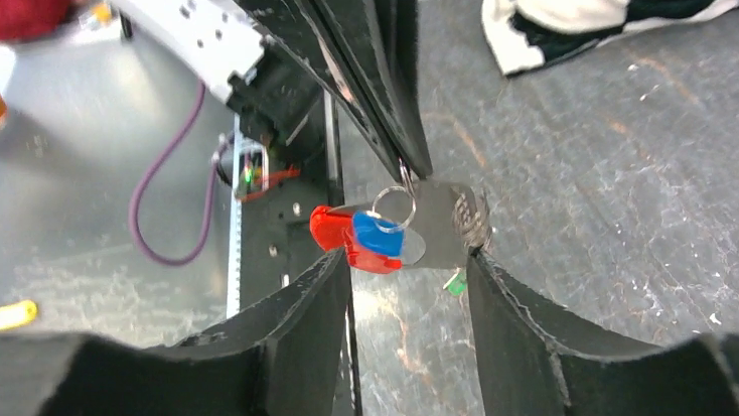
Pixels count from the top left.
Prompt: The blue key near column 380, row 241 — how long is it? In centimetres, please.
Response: 2.2 cm.

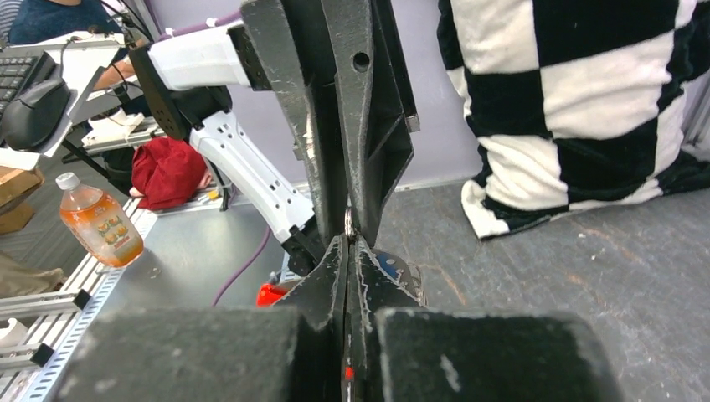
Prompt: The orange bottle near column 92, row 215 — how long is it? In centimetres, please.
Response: 20.0 cm.

